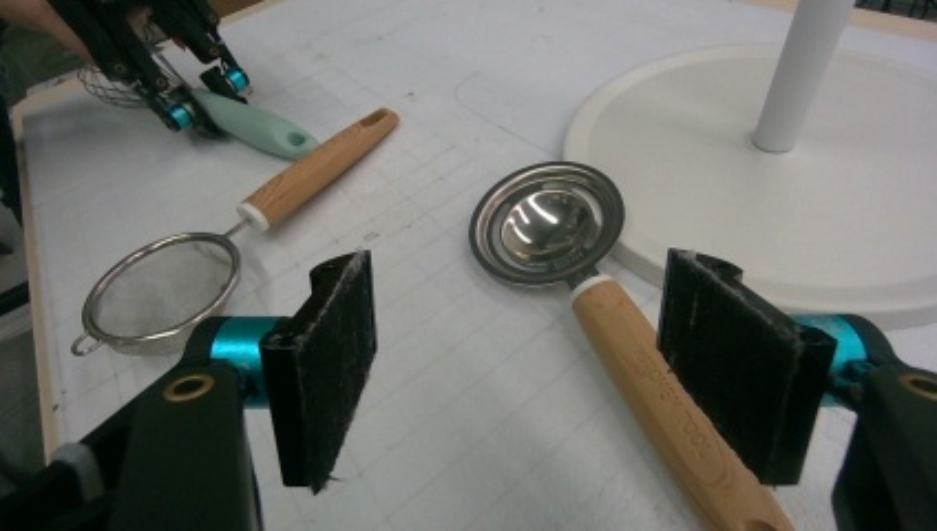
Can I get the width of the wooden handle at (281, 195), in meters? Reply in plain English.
About 0.020 m.
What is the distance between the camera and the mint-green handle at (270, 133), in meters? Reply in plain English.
0.309 m from the camera.
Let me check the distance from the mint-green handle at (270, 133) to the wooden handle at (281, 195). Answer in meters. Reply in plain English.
My estimate is 0.075 m.
